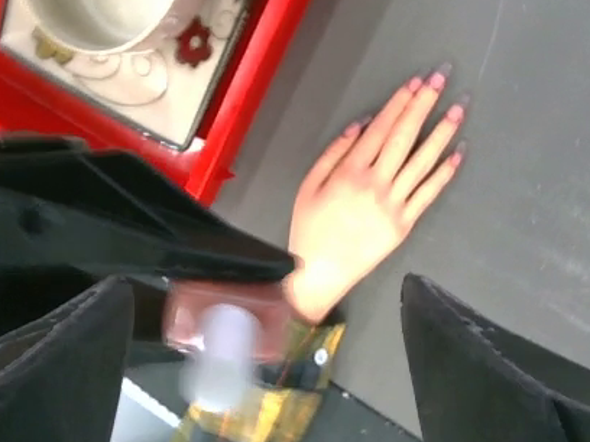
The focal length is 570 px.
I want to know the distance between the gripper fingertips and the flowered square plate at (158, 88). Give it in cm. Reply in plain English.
Distance from the claw tips to the flowered square plate at (158, 88) is estimated at 33.7 cm.
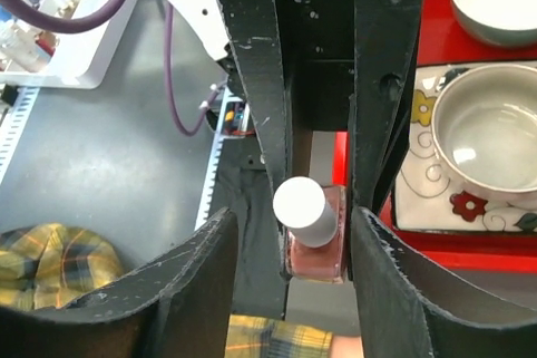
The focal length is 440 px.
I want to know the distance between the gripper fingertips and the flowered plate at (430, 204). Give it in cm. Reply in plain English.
Distance from the claw tips to the flowered plate at (430, 204) is estimated at 34.8 cm.
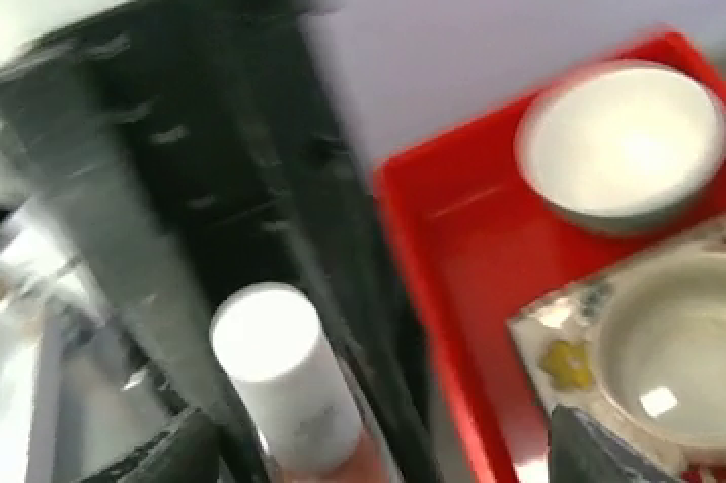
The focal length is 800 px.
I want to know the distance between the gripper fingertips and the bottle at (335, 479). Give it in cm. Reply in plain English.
Distance from the claw tips to the bottle at (335, 479) is estimated at 1.7 cm.
